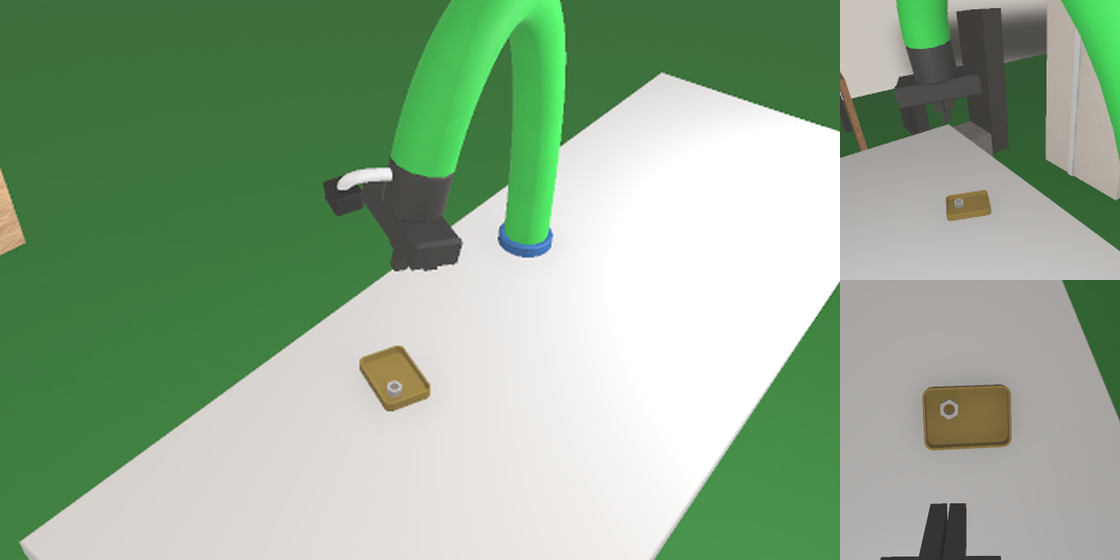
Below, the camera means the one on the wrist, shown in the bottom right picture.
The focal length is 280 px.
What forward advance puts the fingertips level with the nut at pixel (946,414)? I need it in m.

0.197

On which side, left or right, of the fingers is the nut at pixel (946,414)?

left

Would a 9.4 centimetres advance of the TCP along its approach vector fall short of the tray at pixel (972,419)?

Yes

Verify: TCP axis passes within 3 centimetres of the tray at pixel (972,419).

No

